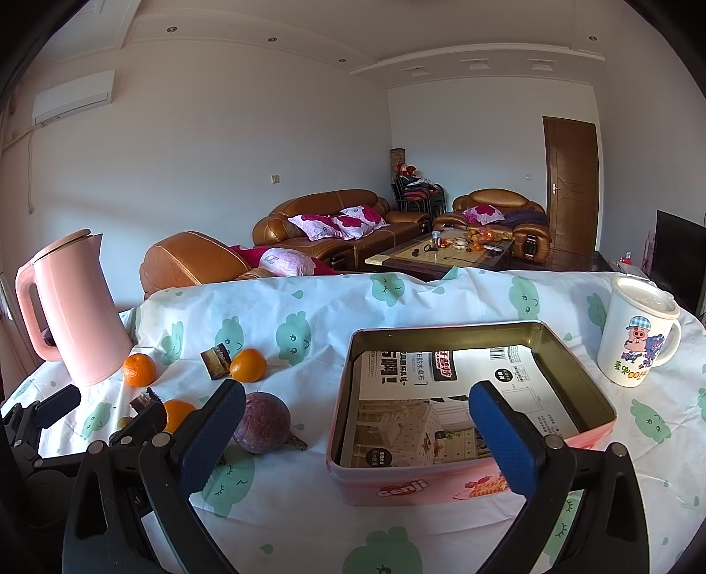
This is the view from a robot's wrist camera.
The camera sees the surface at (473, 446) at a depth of 0.17 m.
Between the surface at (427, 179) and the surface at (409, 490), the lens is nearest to the surface at (409, 490).
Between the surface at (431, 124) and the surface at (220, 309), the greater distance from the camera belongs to the surface at (431, 124).
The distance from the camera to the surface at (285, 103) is 2.40 m.
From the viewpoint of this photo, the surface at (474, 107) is 3.11 m away.
